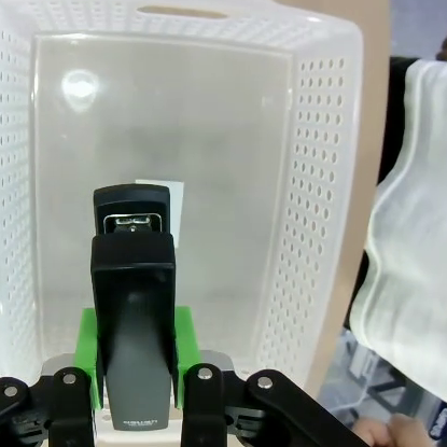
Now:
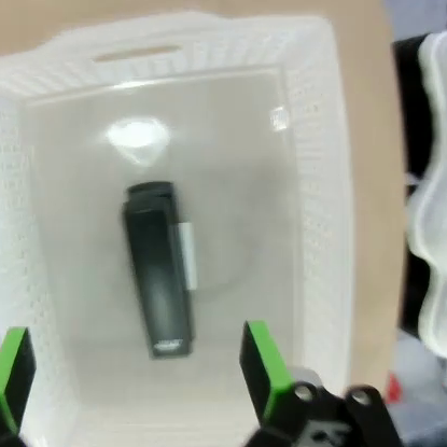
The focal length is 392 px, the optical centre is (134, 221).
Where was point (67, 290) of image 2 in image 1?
[49, 235]
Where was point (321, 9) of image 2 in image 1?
[337, 11]
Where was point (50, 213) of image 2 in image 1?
[44, 154]
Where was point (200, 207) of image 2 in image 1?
[197, 169]
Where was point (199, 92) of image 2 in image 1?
[216, 60]
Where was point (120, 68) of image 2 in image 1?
[155, 21]
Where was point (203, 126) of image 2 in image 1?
[213, 93]
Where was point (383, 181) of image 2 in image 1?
[359, 174]
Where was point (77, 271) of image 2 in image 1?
[62, 217]
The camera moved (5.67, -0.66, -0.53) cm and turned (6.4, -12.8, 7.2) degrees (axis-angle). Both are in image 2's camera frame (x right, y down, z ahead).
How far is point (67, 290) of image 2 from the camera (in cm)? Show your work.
Match in image 1: (49, 235)
Lens distortion: small
Corrected for the turn = (49, 235) rotated by (-6.4, 12.8, -7.2) degrees = (142, 283)
Shift in x = 142 - 67 = 75 px
Pixels from centre = 142 - 134 = 8 px
Depth = (focal length * move right - pixels from centre * move ahead) / shift = (392 * 5.67 - 8 * (-0.53)) / 75 = (2222.64 - (-4.24)) / 75 = 2226.88 / 75 = 29.7 cm
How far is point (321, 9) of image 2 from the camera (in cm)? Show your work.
Match in image 1: (337, 11)
Lens distortion: too large to triangulate
Depth: about 23.0 cm
